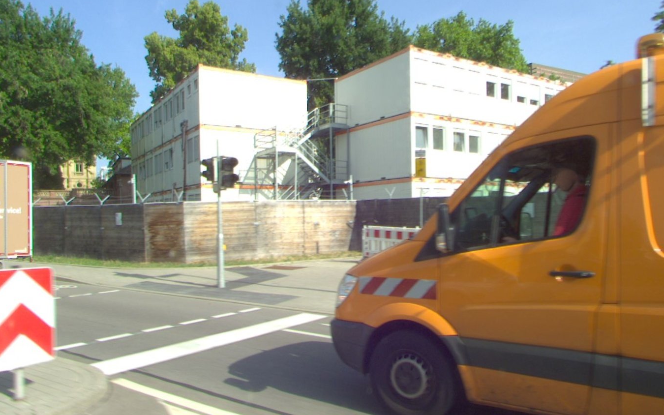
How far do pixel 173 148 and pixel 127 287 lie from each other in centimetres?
1743

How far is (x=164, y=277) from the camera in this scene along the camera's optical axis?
13234 mm

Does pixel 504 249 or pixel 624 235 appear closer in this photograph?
pixel 624 235

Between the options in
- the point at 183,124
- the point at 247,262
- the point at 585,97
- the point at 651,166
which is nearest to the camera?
the point at 651,166

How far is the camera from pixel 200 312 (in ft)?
28.1

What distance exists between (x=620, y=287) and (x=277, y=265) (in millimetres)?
13394

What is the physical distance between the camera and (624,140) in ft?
9.96

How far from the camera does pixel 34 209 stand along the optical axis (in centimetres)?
1153

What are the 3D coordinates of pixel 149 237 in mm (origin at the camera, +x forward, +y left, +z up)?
(16615, 6366, -1010)

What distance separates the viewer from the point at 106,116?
36328 millimetres

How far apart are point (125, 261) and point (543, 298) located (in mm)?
16562

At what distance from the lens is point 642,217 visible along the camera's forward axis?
2.94m

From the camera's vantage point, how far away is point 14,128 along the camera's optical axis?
29031 millimetres

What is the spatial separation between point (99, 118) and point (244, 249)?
19241mm

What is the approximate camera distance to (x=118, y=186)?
194 ft

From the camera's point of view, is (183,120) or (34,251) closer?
(34,251)

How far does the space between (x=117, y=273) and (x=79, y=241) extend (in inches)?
236

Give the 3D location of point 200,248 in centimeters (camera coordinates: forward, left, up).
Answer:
(1653, 454, -135)

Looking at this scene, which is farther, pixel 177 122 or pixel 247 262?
pixel 177 122

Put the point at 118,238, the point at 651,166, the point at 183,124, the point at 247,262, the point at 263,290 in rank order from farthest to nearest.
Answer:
the point at 183,124 > the point at 118,238 > the point at 247,262 > the point at 263,290 > the point at 651,166

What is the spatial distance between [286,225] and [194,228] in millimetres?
3375

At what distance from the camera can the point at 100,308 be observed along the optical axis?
896cm

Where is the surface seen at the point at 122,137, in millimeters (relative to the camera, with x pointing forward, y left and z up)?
(74226, 32468, 10333)
